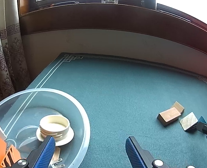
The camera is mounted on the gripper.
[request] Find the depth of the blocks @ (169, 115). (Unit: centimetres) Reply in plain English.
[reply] The distance from the camera to the blocks @ (169, 115) is 24.2 centimetres.
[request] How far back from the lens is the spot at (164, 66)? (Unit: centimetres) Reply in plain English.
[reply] The distance between the lens and the spot at (164, 66) is 50.5 centimetres.
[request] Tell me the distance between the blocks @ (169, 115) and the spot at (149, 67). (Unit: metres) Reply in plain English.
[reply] The blocks @ (169, 115) and the spot at (149, 67) are 0.268 metres apart.
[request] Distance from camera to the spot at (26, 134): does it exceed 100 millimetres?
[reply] yep
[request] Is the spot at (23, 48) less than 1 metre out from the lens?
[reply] yep
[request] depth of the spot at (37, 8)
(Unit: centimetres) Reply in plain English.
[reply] The spot at (37, 8) lies at roughly 49.9 centimetres from the camera.
